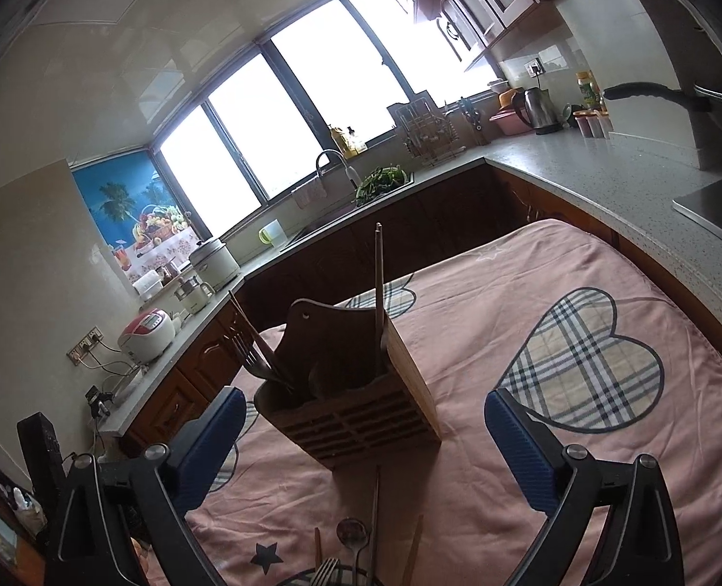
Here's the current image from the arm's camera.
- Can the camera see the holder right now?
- yes
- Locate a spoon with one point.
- (x=351, y=533)
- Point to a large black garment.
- not in frame
